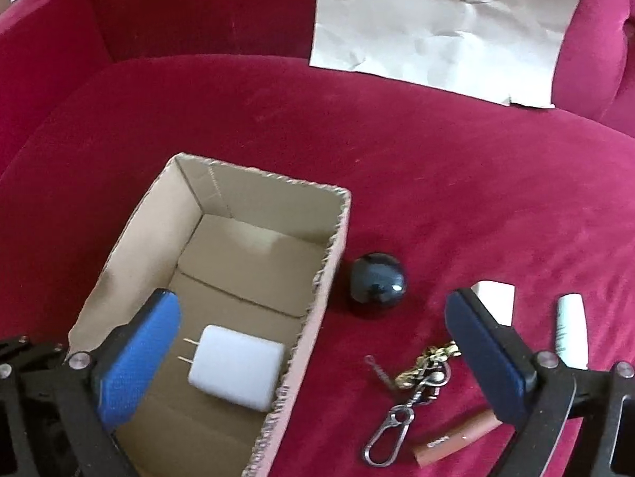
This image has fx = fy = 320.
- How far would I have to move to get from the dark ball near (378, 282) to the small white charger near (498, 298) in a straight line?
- 8.5 cm
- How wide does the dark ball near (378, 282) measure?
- 3.4 cm
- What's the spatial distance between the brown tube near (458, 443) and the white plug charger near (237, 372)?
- 14.0 cm
